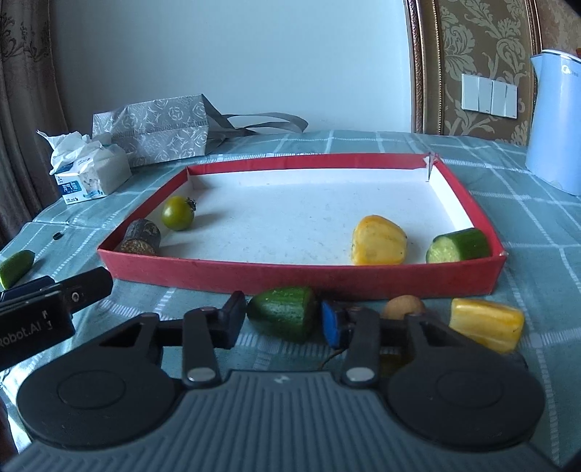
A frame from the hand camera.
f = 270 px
Input: How far away does the spot at pixel (177, 260) sit from the point where this was shot? (in centimetres) Spell it out.
Output: seventeen centimetres
Input: What is the distance between the spot at pixel (320, 261) and the spot at pixel (444, 241), measured point to point? (in centimetres) Spell it out.
Output: nine centimetres
Input: Which has the larger distance to the camera, the spot at pixel (313, 290) or the spot at pixel (320, 261)?
Output: the spot at pixel (320, 261)
